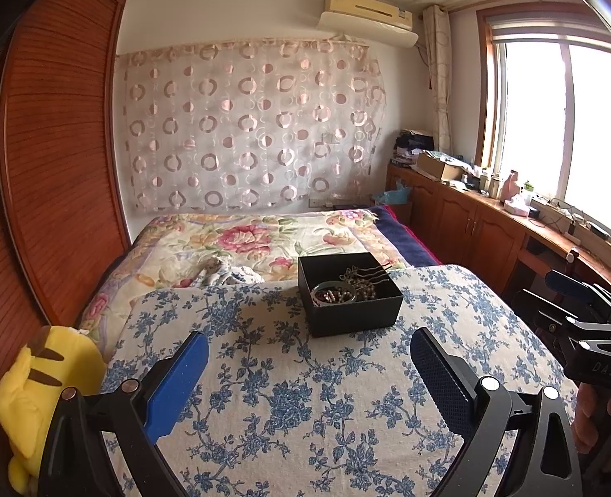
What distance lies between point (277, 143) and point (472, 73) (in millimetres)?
1816

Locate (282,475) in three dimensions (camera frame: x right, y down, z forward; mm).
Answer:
(-23, 208, 161)

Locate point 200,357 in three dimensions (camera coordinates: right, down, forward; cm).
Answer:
(-4.8, 4.9, 9.9)

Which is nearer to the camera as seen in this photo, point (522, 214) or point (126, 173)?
point (522, 214)

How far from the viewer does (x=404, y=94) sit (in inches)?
75.97

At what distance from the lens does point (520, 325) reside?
0.319 m

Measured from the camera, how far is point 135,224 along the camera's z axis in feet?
6.357

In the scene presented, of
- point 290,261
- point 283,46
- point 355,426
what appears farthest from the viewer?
point 283,46

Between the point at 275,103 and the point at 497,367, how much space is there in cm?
210.9

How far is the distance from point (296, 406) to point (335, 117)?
214.4 centimetres

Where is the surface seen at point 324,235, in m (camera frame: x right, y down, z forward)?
(0.096, -0.067, 1.277)

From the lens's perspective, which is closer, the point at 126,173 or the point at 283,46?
the point at 283,46

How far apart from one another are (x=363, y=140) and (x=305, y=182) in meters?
0.644

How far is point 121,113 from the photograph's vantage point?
1474 mm

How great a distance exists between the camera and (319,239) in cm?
123.5

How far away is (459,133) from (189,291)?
229.2 cm

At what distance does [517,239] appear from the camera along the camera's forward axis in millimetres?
995

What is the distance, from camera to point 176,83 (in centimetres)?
151.2

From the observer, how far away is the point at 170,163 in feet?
5.949

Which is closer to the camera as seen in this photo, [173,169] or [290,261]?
[290,261]

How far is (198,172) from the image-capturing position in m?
1.907

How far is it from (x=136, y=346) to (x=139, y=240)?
105.4 centimetres

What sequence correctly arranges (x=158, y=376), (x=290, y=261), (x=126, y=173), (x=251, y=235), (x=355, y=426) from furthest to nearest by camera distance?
(x=126, y=173) > (x=251, y=235) > (x=290, y=261) > (x=355, y=426) > (x=158, y=376)
